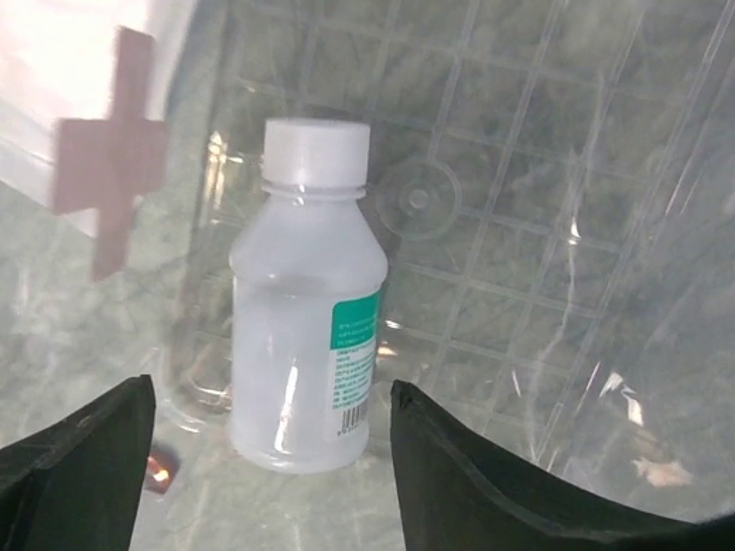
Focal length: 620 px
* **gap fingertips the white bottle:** 20 millimetres
